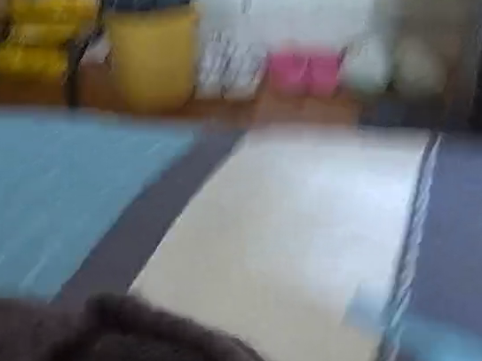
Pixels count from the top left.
Would turning the camera right reduce the error in centring the yellow bin at x=154, y=45? No
Pulling the yellow bin at x=154, y=45 toward the side edge of the photo it's farthest from: right or left? Right
